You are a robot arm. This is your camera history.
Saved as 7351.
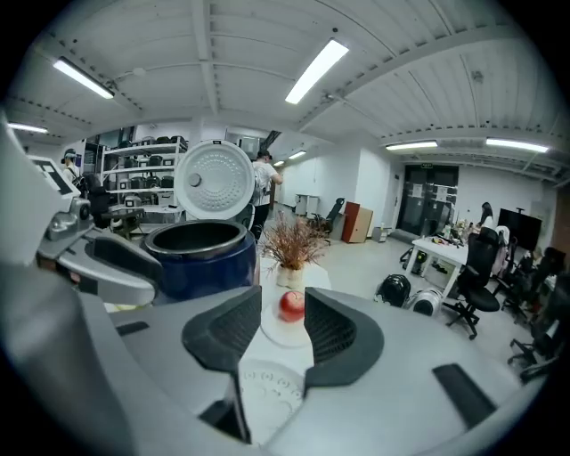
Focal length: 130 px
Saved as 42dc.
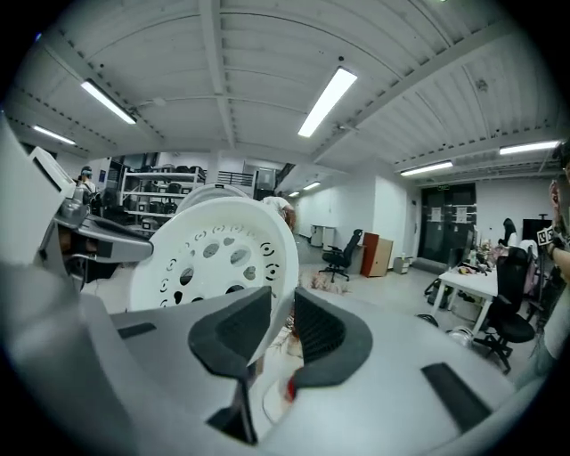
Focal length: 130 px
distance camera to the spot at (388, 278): 2.49 meters.
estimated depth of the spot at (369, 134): 2.00 meters.
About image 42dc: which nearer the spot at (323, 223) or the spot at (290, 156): The spot at (290, 156).
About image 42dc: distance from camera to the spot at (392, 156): 2.44 meters.
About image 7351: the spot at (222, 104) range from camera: 2.14 meters.
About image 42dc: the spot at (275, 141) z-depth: 2.75 meters.
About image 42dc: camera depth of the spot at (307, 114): 1.83 meters.
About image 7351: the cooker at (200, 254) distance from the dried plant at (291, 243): 0.24 meters.
